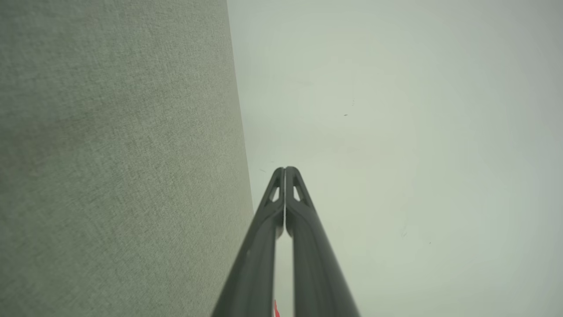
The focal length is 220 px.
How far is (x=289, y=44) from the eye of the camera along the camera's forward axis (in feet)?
1.369
